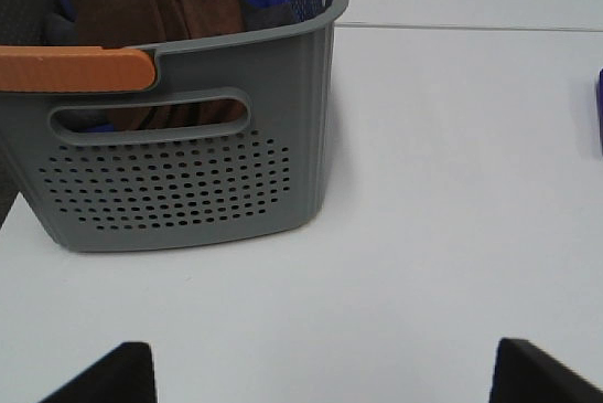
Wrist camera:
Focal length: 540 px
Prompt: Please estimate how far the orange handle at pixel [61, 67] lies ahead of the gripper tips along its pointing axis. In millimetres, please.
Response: Roughly 212 mm

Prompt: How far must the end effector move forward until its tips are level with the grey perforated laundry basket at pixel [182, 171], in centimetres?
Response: Roughly 27.9 cm

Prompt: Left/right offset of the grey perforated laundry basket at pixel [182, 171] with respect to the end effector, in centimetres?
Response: 9.6 cm left

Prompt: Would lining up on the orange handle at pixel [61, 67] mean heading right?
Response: No

